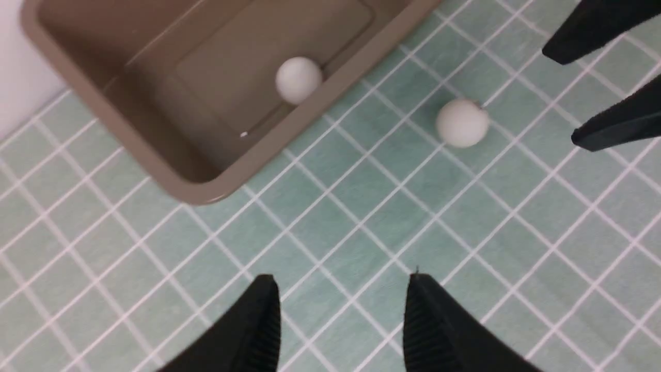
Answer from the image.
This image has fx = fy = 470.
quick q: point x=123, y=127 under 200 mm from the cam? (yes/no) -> No
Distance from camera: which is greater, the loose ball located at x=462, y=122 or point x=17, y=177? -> point x=17, y=177
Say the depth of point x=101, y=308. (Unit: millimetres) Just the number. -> 379
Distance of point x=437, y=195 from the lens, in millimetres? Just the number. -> 379
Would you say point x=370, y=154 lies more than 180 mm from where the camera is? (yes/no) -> Yes
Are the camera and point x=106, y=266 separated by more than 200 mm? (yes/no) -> Yes
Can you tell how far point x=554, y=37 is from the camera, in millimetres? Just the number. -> 258
